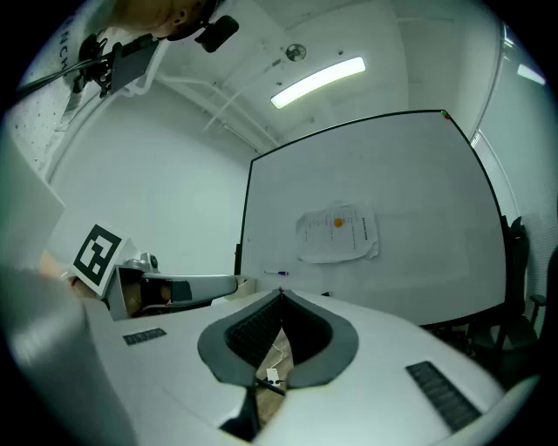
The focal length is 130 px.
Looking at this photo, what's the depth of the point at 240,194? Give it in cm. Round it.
243 cm
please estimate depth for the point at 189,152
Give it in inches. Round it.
68 in
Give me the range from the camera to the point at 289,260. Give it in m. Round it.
0.54 m
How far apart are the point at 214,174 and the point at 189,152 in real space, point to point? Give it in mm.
542 mm
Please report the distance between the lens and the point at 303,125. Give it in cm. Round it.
253 cm
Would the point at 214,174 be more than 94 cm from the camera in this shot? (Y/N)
Y
